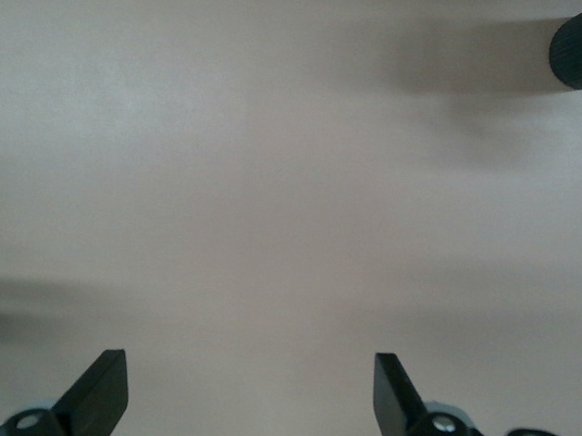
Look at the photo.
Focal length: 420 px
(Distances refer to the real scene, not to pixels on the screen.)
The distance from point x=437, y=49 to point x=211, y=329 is 0.503 metres.
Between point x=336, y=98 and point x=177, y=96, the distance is 0.218 metres.
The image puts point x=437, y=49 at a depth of 0.559 metres.
